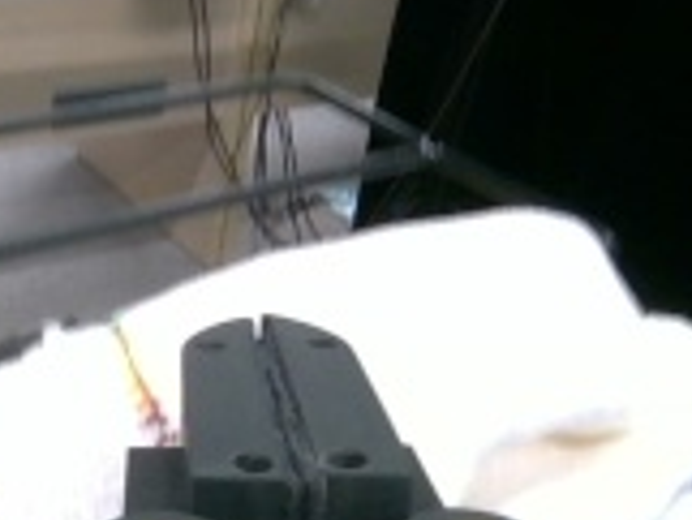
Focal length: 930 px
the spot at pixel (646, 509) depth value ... 13.7 cm.
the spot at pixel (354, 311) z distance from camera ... 13.5 cm.
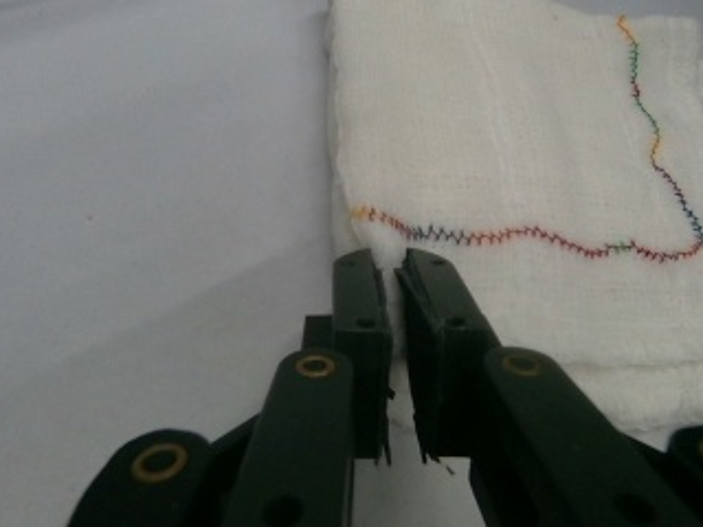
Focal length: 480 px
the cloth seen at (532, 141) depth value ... 12.4 cm.
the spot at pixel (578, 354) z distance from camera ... 10.0 cm.
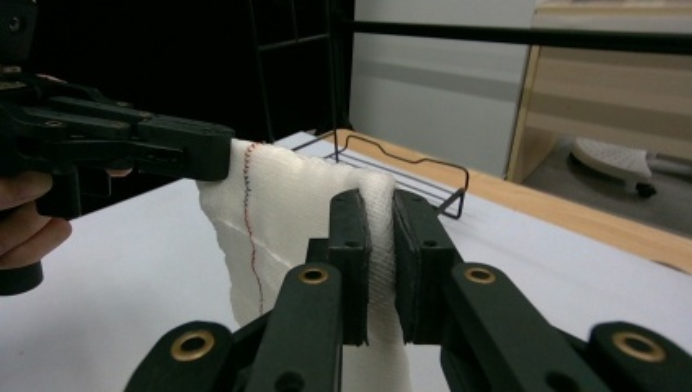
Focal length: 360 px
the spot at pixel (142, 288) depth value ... 34.6 cm.
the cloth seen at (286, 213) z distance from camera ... 14.5 cm.
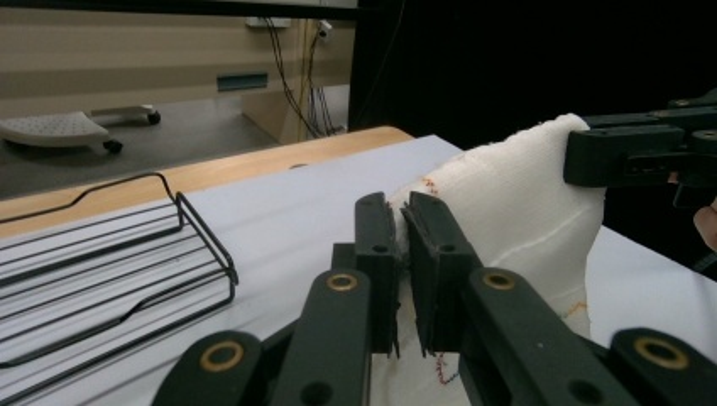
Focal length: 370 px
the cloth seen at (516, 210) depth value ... 13.3 cm.
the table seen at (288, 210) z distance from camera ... 40.4 cm.
